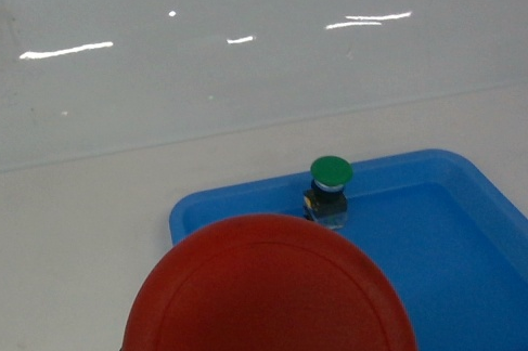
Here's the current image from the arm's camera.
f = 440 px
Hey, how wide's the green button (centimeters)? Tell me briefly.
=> The true width of the green button is 3.7 cm.
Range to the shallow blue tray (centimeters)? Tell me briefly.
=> In this image, the depth of the shallow blue tray is roughly 41.4 cm.
